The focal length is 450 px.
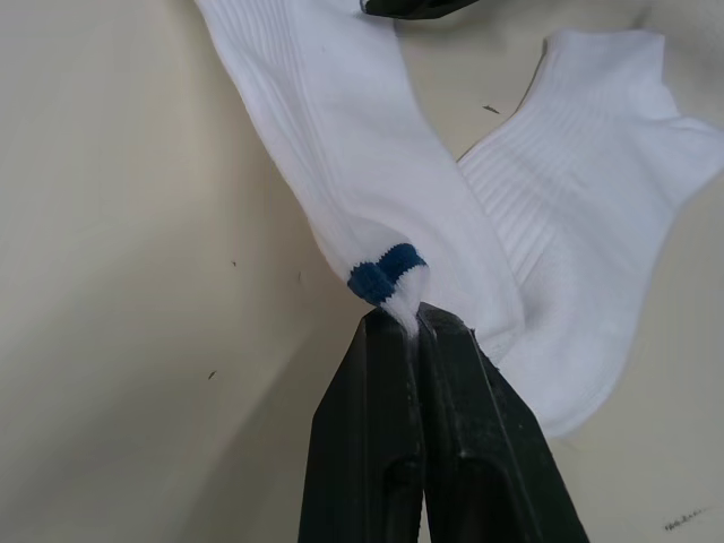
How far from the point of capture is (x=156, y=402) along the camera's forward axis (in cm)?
10.2

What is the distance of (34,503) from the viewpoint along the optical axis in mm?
88

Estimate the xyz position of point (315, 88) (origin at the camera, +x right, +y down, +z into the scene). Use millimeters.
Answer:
(-16, -59, 146)

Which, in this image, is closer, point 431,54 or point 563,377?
point 563,377

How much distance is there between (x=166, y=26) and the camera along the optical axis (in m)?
0.155

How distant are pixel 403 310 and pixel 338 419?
2.4 cm

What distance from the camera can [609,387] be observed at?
5.17 inches

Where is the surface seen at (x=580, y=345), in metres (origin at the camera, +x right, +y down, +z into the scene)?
(0.064, 0.022, 0.131)

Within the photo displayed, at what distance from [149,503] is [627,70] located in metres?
0.266

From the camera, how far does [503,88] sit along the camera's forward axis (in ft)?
0.646

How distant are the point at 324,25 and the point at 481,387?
0.145 m

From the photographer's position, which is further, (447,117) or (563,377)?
(447,117)

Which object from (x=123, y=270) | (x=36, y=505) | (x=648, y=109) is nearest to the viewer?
(x=36, y=505)

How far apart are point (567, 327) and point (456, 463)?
0.287ft

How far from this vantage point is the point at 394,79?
16.6cm

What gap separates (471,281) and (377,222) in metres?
0.031

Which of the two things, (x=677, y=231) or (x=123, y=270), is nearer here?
(x=123, y=270)

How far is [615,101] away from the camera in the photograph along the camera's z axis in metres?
0.208

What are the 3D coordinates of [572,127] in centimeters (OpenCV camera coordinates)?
(9.0, -6.1, 19.0)

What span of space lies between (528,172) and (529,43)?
9.9cm

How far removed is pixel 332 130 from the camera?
0.140 meters

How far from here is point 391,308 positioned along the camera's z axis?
3.17 inches

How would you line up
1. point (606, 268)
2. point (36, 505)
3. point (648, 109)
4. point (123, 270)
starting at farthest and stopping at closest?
point (648, 109)
point (606, 268)
point (123, 270)
point (36, 505)
